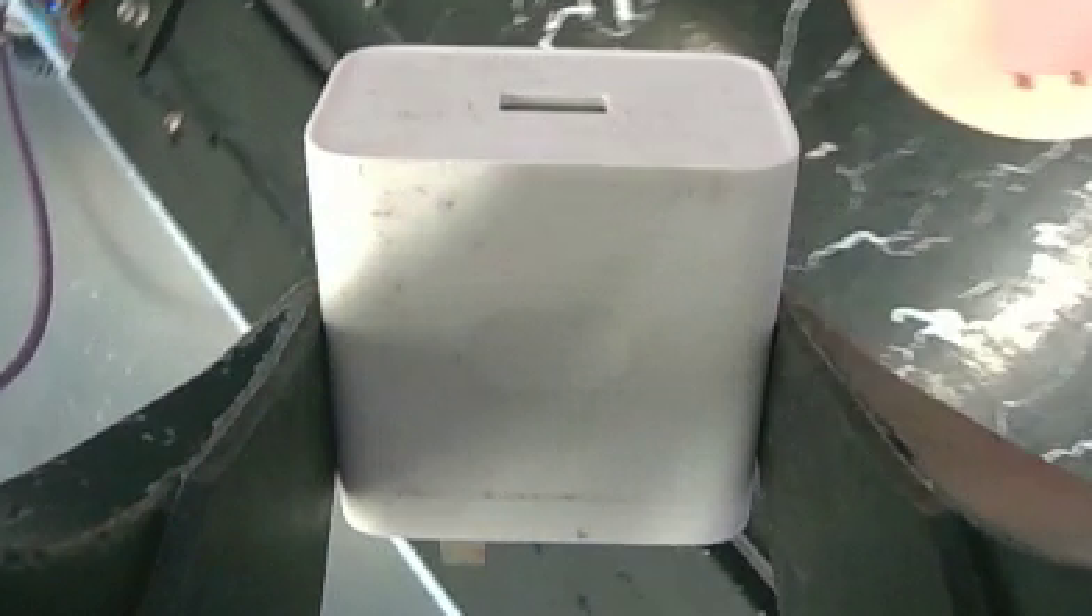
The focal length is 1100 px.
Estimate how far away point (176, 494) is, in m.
0.08
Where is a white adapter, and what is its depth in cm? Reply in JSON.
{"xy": [552, 227], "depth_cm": 11.5}
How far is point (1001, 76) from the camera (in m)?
0.27
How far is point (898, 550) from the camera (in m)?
0.08
